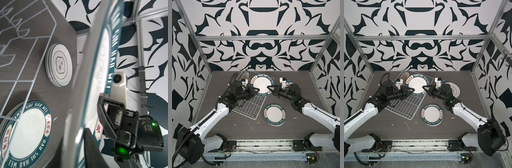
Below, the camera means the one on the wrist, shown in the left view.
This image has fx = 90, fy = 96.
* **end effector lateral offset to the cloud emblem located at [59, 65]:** 8.4 centimeters to the left
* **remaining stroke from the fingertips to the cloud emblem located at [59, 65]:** 40.1 centimeters
